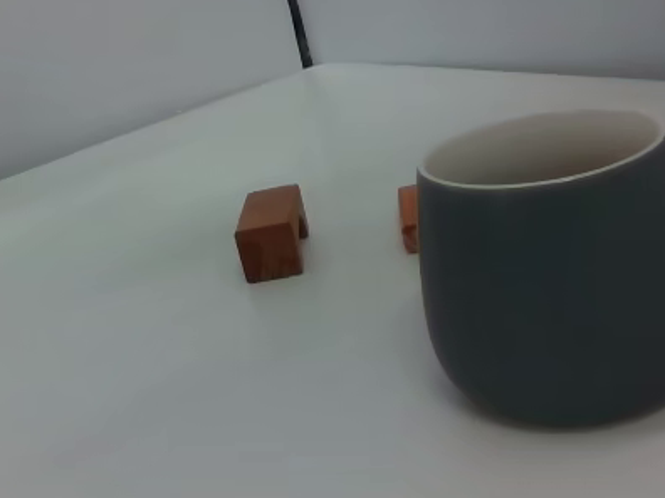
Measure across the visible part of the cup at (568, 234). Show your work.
Physical span ≈ 11.1 cm
Opposite edges: (568, 113), (568, 426)
Apparent span = 426 - 113 = 313 px
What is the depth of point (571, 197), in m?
0.305
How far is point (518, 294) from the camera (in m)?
0.320
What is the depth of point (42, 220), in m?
0.723
